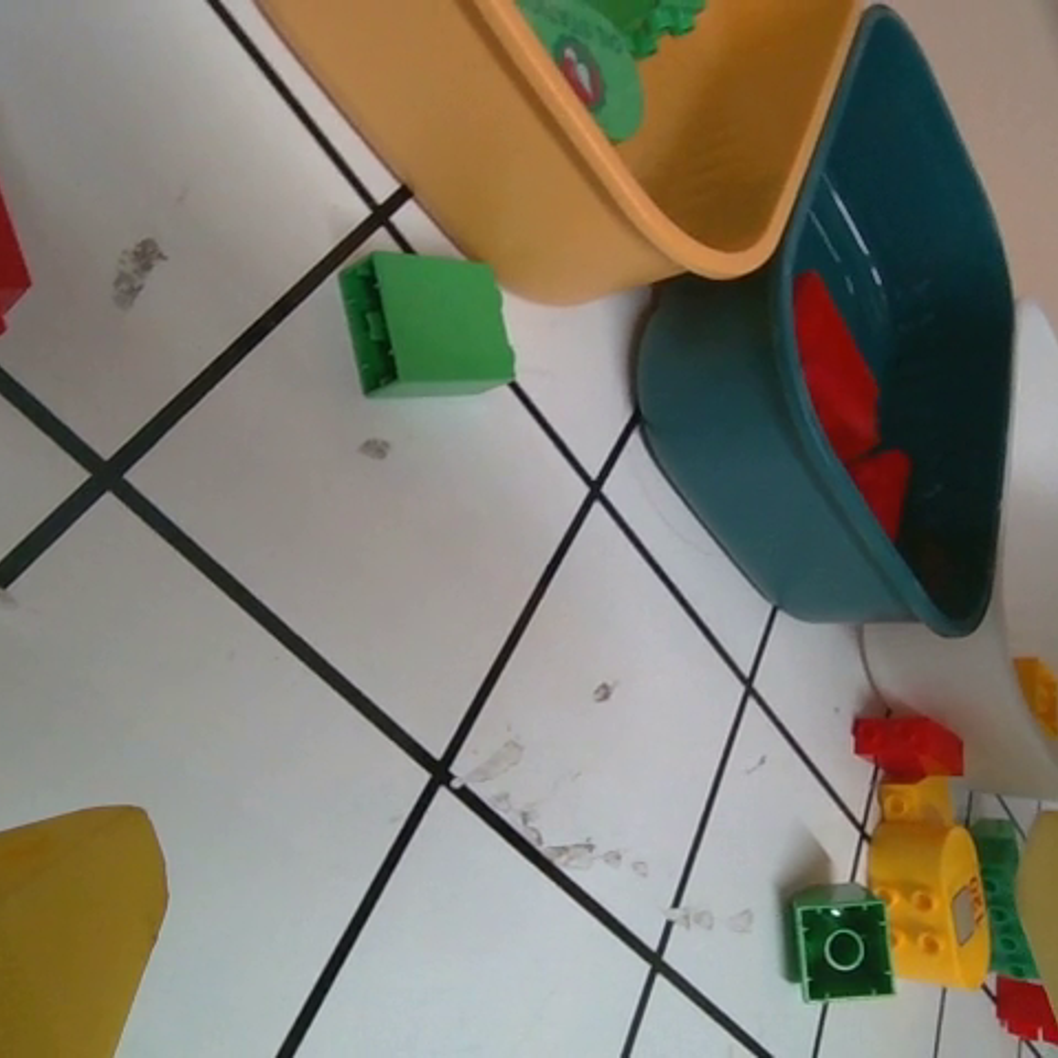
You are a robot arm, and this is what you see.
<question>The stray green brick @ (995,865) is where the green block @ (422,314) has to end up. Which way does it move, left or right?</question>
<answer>Right</answer>
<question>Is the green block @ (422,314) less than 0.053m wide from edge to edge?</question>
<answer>Yes</answer>
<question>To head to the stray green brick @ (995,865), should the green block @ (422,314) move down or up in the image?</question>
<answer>Down</answer>
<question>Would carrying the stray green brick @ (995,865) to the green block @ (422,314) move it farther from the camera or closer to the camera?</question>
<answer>Closer</answer>
